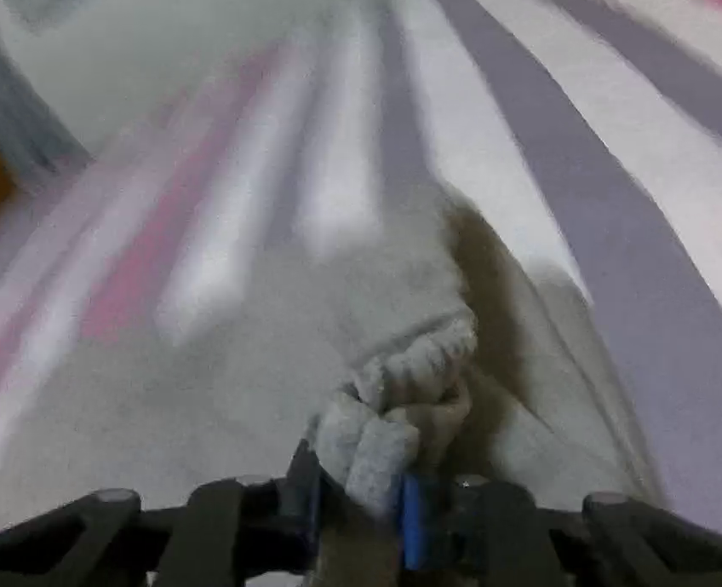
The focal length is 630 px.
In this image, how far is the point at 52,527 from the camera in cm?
7.7

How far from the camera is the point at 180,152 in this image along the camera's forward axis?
3.015ft

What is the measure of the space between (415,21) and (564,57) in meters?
0.429

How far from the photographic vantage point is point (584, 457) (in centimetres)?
16.9

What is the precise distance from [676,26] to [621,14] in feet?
0.266

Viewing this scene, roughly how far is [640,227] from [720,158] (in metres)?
0.069

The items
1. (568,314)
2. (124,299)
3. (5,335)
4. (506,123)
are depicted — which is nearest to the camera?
(568,314)

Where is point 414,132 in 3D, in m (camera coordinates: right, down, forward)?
(0.044, -0.132, 0.514)

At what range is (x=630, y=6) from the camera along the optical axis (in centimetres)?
53.0

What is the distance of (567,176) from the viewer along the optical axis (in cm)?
35.4

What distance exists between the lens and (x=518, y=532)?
80 millimetres

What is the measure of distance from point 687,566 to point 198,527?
2.60 inches

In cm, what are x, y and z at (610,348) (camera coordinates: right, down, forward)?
(10.0, 2.2, 24.4)

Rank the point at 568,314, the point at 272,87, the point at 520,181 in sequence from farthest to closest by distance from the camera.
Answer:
1. the point at 272,87
2. the point at 520,181
3. the point at 568,314

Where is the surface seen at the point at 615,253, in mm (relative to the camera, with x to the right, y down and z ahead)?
(119, -19, 285)

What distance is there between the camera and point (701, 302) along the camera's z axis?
0.236 metres

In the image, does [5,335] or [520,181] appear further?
[5,335]

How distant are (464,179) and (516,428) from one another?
0.849ft

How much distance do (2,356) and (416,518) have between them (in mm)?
643

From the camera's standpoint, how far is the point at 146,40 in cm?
191.5

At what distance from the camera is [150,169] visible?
93.9cm

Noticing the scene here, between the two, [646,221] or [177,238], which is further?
[177,238]

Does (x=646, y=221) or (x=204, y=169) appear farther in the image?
(x=204, y=169)
